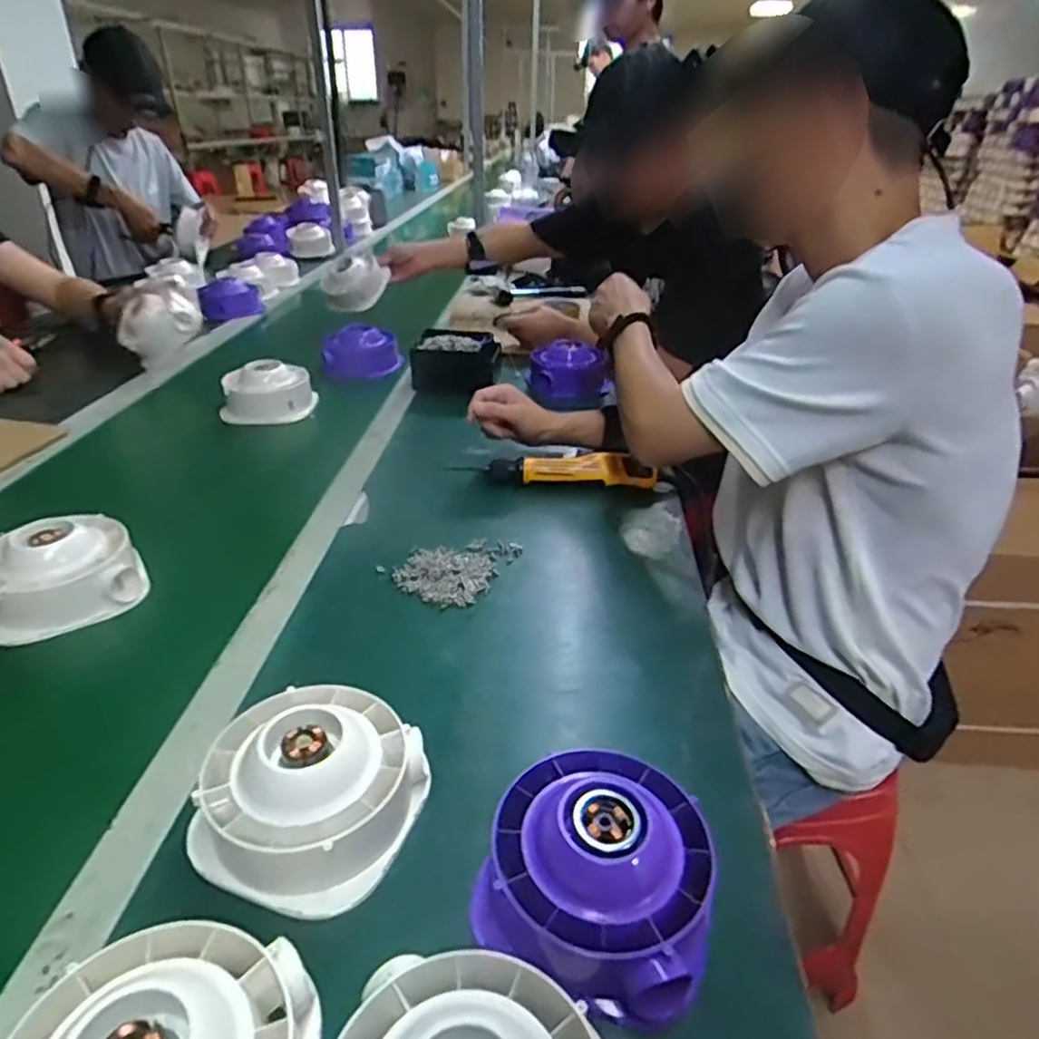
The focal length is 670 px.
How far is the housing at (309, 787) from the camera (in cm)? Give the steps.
Opposite edges: (192, 798), (428, 798)
Actual size across the view: about 15.6 cm
Apparent size = 428 - 192 = 236 px
Depth = focal length * actual size / apparent size = 670 * 15.6 / 236 = 44.3 cm
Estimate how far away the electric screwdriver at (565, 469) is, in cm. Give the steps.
Opposite edges: (448, 467), (658, 477)
Actual size across the view: about 26.8 cm
Apparent size = sqrt((658 - 448)^2 + (477 - 467)^2) = 210 px
Depth = focal length * actual size / apparent size = 670 * 26.8 / 210 = 85.5 cm
